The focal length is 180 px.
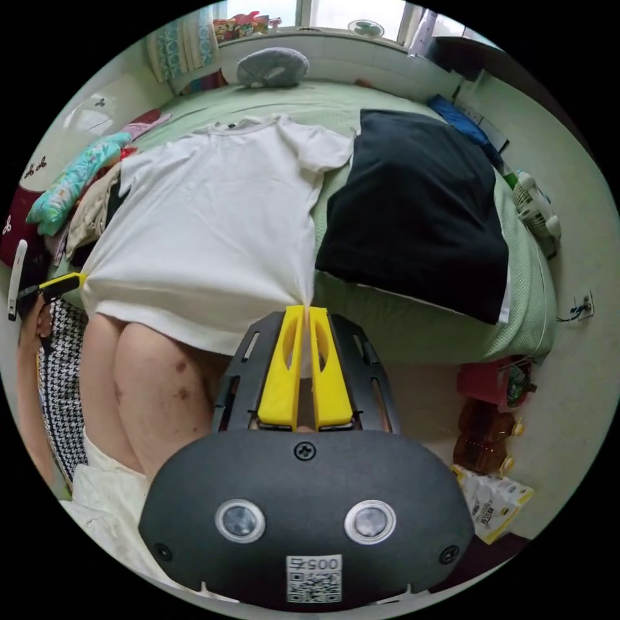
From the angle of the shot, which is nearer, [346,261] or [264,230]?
[346,261]

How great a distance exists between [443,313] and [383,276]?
0.136m

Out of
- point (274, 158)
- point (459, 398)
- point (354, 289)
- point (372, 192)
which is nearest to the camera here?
point (372, 192)

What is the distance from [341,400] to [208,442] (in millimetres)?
50

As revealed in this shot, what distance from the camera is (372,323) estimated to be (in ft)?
0.774

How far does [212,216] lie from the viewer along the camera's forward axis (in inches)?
9.54

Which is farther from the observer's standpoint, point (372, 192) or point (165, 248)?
point (165, 248)

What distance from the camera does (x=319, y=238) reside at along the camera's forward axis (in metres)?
0.231

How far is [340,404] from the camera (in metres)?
0.064

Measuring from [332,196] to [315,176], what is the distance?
0.130 meters

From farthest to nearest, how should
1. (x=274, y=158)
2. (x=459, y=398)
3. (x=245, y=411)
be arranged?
(x=459, y=398), (x=274, y=158), (x=245, y=411)

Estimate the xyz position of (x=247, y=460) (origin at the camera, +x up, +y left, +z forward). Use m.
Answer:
(-0.043, 0.019, 0.040)

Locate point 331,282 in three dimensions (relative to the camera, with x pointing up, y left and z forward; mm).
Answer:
(39, -25, 225)

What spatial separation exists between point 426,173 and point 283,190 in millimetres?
213

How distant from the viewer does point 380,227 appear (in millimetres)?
168

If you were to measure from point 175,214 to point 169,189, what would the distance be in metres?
0.099

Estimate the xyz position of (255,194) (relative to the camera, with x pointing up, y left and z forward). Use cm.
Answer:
(19.5, 9.3, 25.1)

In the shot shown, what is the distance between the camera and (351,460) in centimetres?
4.2

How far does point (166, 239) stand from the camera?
0.760ft

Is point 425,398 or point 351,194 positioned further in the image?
point 425,398

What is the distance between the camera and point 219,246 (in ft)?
0.750

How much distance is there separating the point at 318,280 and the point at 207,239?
7.13 inches

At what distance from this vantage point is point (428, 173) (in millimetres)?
154
